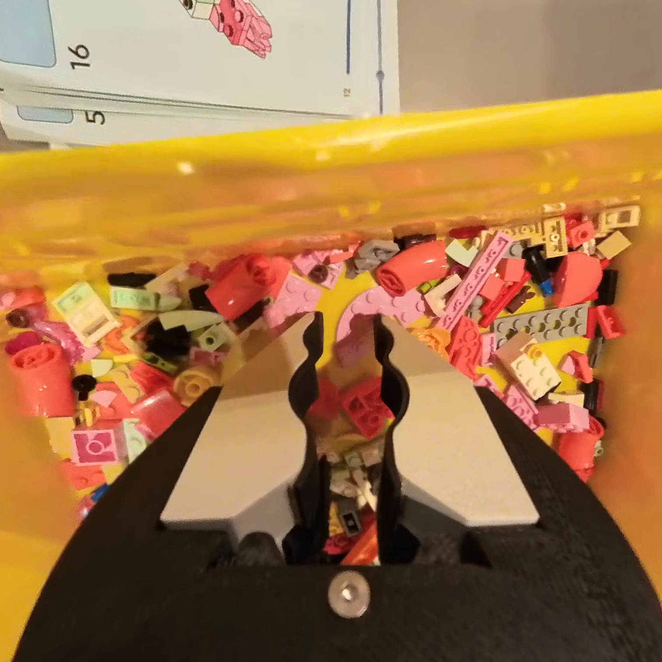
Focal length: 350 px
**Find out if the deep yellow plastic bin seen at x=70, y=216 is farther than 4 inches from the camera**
nope

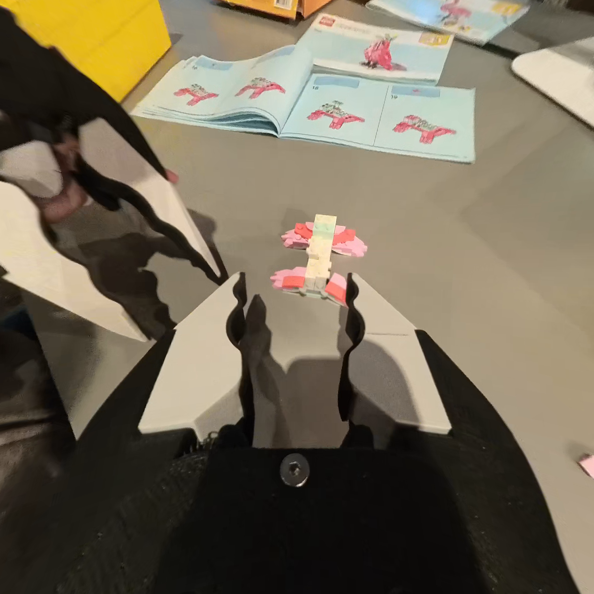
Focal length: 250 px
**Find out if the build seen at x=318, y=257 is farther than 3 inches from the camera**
yep

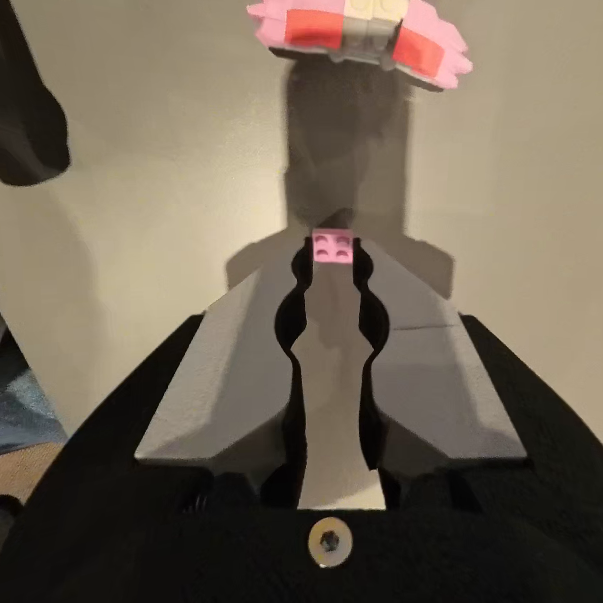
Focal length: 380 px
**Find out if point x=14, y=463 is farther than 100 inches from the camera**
nope

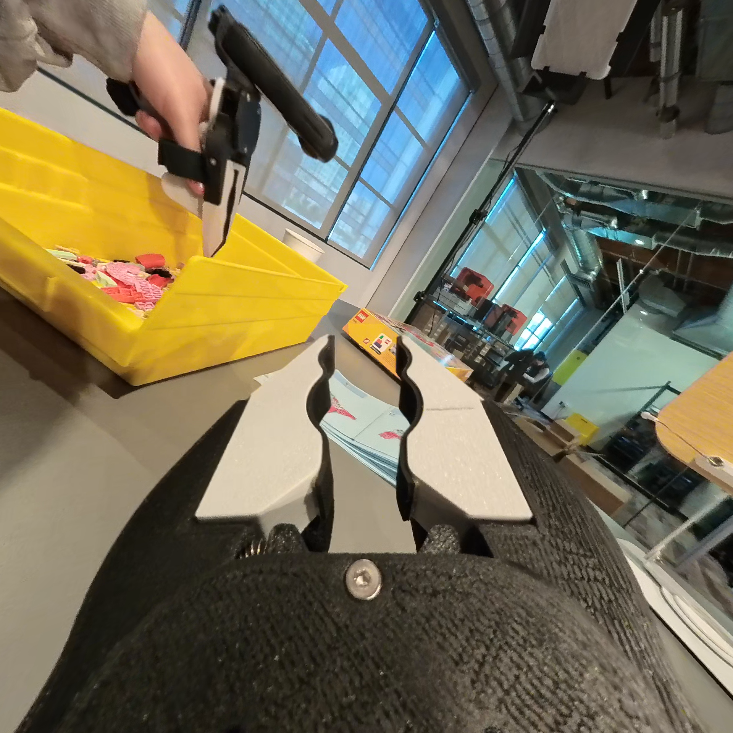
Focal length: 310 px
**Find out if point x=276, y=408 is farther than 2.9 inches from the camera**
yep

